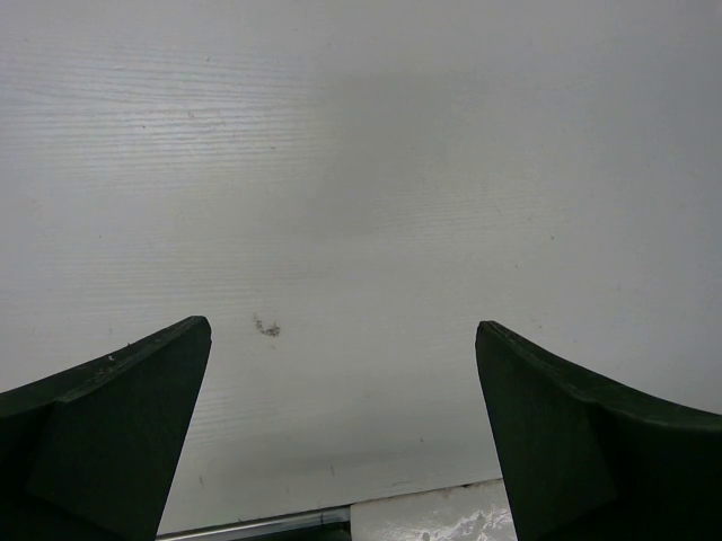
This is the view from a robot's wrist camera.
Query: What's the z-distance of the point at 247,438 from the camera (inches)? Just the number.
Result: 12.4
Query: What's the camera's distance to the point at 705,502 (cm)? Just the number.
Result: 5.5
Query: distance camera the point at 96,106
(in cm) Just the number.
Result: 28.8
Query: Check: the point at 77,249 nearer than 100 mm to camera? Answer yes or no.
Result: No.
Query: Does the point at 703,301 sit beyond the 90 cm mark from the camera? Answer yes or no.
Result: No.
